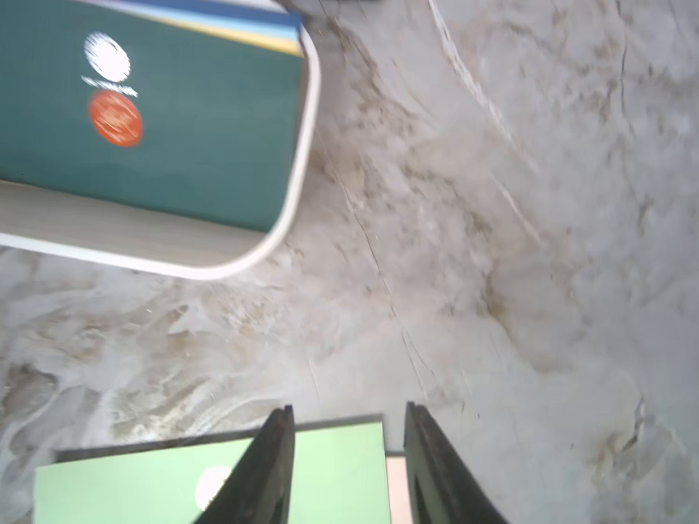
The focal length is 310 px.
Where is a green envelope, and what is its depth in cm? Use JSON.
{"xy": [201, 161], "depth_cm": 20.1}
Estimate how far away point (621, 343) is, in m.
0.242
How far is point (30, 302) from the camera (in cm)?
21.5
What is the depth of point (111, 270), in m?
0.222
